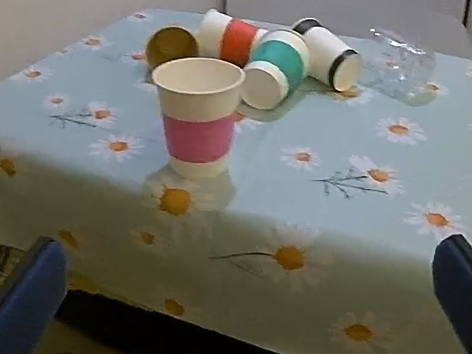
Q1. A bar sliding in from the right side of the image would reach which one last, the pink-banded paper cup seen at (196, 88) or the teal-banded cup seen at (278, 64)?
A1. the pink-banded paper cup

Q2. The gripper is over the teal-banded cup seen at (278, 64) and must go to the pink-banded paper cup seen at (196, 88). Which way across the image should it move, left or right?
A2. left

